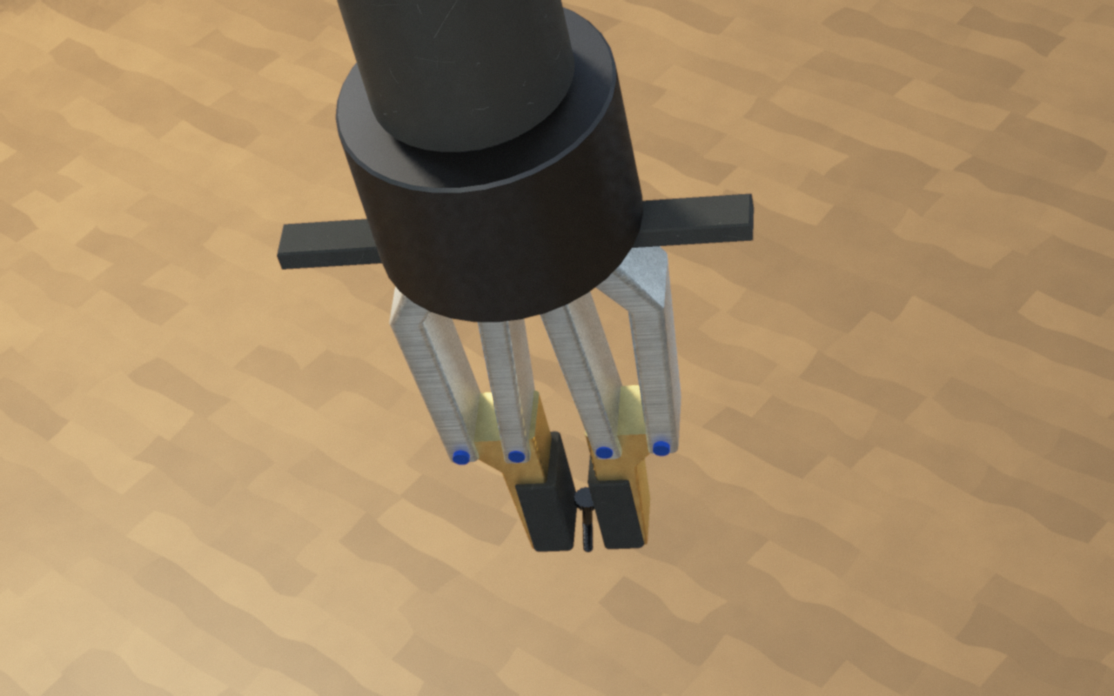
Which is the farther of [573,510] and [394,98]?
[573,510]

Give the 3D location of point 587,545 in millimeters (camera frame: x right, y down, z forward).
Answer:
(9, 56, 623)

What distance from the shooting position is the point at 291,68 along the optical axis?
2153mm

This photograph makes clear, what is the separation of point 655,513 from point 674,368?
43.58 inches

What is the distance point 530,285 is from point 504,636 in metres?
1.13

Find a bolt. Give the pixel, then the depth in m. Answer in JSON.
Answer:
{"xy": [587, 507], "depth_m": 0.606}

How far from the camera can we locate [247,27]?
221.5 cm

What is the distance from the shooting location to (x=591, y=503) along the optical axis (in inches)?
23.86

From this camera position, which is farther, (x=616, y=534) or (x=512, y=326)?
(x=616, y=534)

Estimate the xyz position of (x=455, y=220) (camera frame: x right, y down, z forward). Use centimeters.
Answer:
(-2.2, -2.8, 48.1)

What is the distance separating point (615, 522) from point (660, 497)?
108.0 centimetres

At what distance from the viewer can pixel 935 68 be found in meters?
2.00

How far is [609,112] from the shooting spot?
1.591ft

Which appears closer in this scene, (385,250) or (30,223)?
(385,250)

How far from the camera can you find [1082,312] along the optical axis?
1.75 meters

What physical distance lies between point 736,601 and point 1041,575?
0.22 m

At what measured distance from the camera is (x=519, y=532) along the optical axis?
5.483 feet

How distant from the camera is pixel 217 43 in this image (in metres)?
2.20
